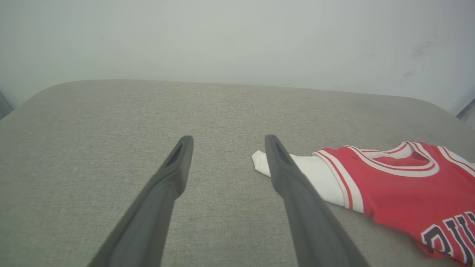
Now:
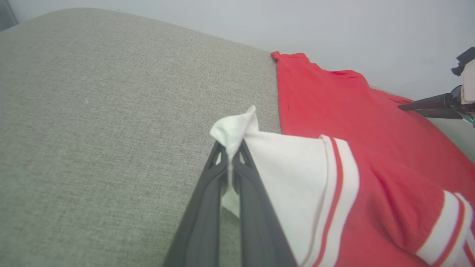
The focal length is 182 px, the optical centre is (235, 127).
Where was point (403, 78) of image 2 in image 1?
[354, 74]
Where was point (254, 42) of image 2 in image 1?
[215, 75]
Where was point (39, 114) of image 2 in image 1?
[42, 186]
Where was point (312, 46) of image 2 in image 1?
[266, 67]
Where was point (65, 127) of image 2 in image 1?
[62, 192]
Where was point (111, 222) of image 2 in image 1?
hidden
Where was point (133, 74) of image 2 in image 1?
[107, 138]
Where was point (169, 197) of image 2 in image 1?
hidden
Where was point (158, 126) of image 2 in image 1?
[130, 176]
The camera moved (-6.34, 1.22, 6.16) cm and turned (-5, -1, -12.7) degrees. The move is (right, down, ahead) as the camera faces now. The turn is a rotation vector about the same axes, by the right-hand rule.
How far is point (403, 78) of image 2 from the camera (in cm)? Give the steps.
Same point in image 1: (354, 74)
Lens distortion: too large to triangulate
Depth ≈ 55.9 cm
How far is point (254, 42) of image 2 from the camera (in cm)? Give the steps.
Same point in image 1: (215, 75)
Lens distortion: small
With the camera's turn undone = (215, 75) rotated by (5, 1, 12.7) degrees = (232, 55)
Disparity in x = 232 - 254 = -22 px
Pixels from centre = 232 - 235 = -3 px
Depth = (focal length * move right - pixels from centre * move ahead) / disparity = (182 * (-6.34) - (-3) * 6.16) / (-22) = (-1153.88 - (-18.48)) / (-22) = -1135.4 / (-22) = 51.6 cm
